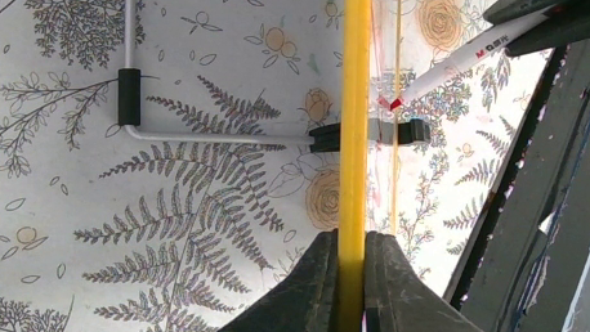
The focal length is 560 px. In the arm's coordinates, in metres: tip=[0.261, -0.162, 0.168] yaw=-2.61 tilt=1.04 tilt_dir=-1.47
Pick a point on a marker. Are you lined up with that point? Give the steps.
Marker: at (487, 43)
Going straight down, the gripper lands at: (181, 219)
Error right in the image ≈ 0.092 m
Error up in the image ≈ 0.078 m
Image right, in the arm's axes = (cos(yaw), sin(yaw)) = (cos(-2.61), sin(-2.61)) = (-0.862, -0.507)
Image up, in the arm's axes = (-sin(yaw), cos(yaw)) = (0.507, -0.862)
Move = error right × image right + error up × image up = 0.092 × (-0.862, -0.507) + 0.078 × (0.507, -0.862) = (-0.040, -0.114) m
Target = tip + move = (0.261, -0.162) + (-0.040, -0.114) = (0.221, -0.276) m
Length of the move = √((-0.040)² + (-0.114)²) = 0.121 m
Lined up (within 0.02 m)? 0.121 ≥ 0.02, so no
